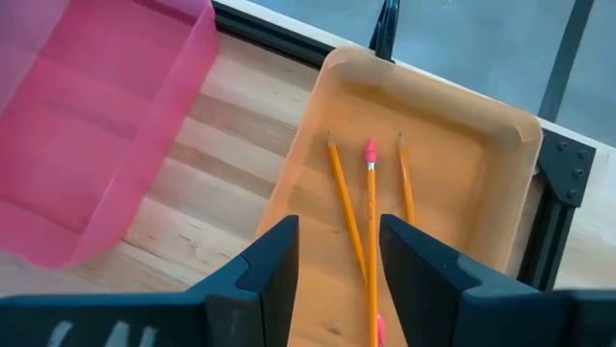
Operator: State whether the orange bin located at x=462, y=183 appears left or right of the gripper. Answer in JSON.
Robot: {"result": "right"}
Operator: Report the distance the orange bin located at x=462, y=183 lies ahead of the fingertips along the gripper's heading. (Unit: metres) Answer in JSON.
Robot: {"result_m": 0.190}
